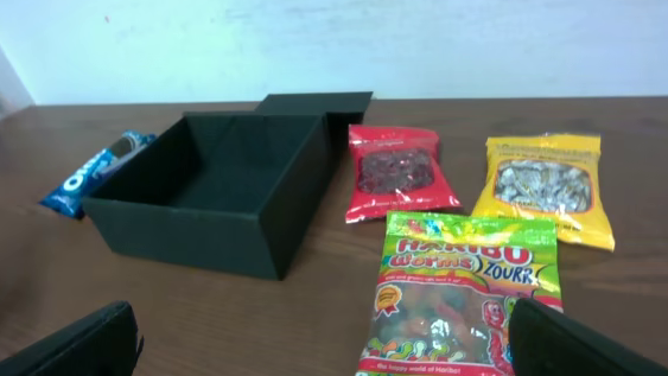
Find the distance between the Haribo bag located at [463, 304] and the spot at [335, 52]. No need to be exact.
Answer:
Going straight from the Haribo bag located at [463, 304] to the spot at [335, 52] covers 0.49 m.
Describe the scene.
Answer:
An open black box sits on a dark brown tabletop against a pale wall. A blue packet lies to its left, and red, yellow and green-and-red snack bags lie to its right. Dark gripper fingers show at the lower left and lower right edges.
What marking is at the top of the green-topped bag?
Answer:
The word HARIBO
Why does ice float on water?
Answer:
Ice floats because it is less dense than liquid water.
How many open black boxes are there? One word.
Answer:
One
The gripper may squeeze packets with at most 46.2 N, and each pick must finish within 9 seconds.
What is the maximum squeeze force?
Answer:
The maximum squeeze force is 46.2 N.
